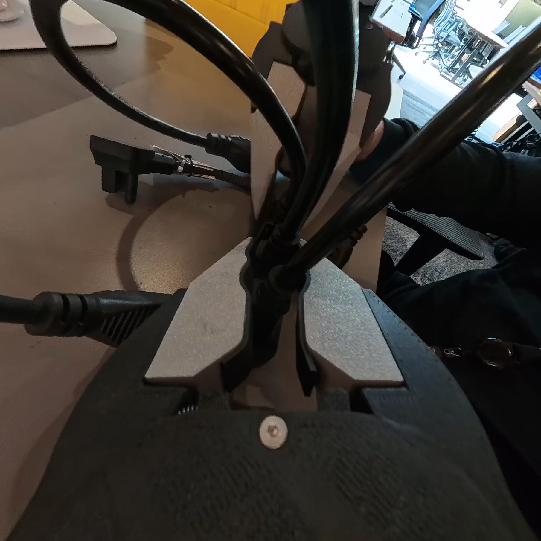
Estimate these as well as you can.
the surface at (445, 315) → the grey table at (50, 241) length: 39 cm
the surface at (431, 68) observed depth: 429 cm
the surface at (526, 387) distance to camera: 21 cm
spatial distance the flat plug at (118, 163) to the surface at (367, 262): 23 cm
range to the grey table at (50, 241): 16 cm
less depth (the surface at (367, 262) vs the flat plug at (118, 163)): the flat plug at (118, 163)
